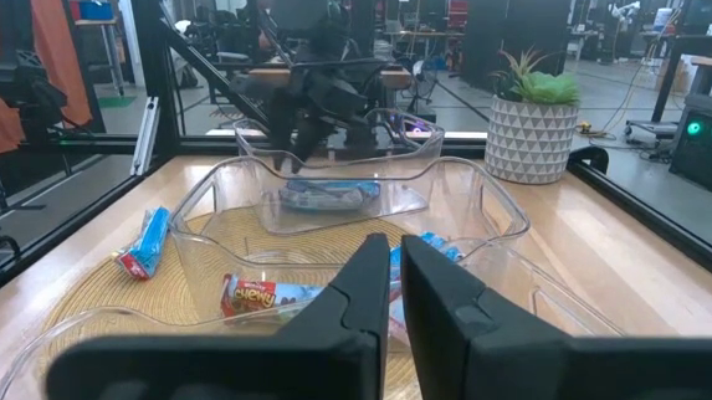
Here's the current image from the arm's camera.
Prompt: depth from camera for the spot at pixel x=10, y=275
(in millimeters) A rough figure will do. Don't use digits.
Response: Four hundred eight millimetres.

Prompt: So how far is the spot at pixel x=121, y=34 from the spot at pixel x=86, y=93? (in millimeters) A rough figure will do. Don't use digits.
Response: One thousand eight hundred seventy-four millimetres.

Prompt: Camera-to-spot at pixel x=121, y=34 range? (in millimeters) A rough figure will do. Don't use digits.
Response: Four thousand two hundred four millimetres.

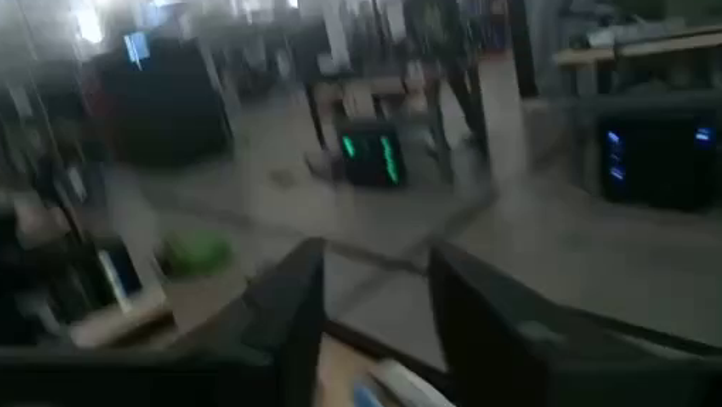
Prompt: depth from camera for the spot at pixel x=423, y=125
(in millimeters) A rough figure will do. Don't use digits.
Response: Four thousand one hundred two millimetres.

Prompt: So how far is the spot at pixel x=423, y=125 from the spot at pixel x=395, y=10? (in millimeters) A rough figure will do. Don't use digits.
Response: One thousand thirteen millimetres.

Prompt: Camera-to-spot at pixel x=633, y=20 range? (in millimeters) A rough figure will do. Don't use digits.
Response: Two thousand nine hundred ninety-two millimetres.

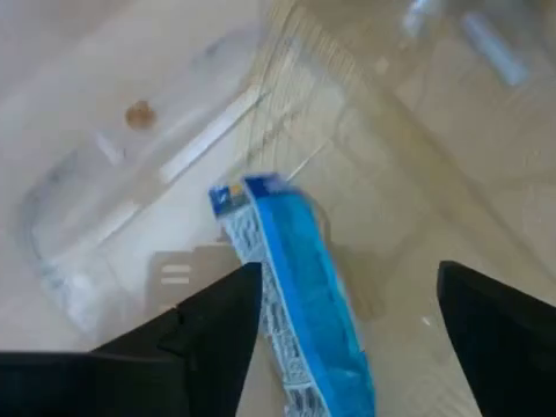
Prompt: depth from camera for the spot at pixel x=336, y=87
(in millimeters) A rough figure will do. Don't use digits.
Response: One hundred sixty-nine millimetres.

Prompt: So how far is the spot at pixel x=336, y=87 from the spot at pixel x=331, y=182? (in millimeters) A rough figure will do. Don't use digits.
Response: Forty-three millimetres.

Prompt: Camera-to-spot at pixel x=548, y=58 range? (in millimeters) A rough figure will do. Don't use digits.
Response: One hundred seventy-seven millimetres.

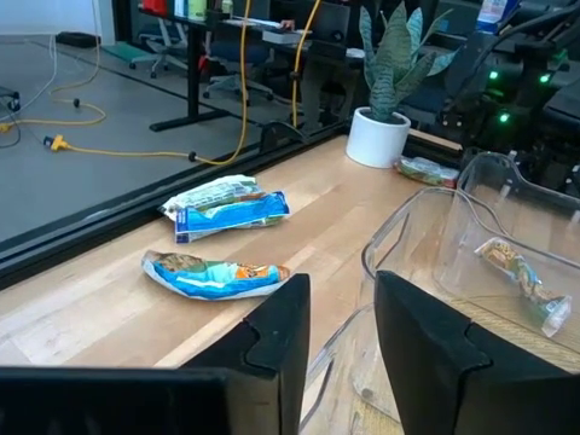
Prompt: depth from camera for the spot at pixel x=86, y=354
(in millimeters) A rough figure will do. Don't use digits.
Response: Two hundred eighty millimetres.

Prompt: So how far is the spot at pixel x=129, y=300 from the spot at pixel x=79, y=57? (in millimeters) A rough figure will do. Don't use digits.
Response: Four thousand nine hundred seventy-nine millimetres.

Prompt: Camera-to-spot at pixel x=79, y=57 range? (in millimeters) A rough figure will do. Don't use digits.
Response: Four thousand three hundred eighty-eight millimetres.

